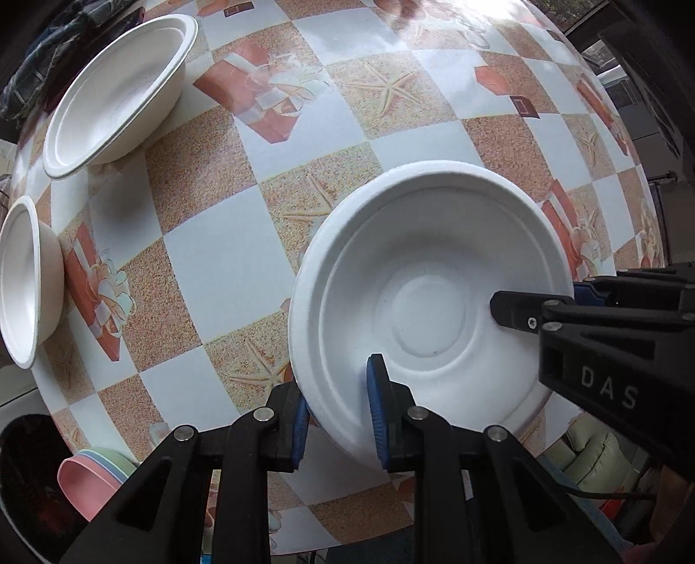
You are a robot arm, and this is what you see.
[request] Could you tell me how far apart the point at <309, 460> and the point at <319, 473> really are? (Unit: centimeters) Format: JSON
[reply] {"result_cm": 1.3}
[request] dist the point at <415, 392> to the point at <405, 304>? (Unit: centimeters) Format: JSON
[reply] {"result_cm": 4.8}
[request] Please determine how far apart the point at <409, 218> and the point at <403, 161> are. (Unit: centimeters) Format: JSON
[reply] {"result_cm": 4.8}
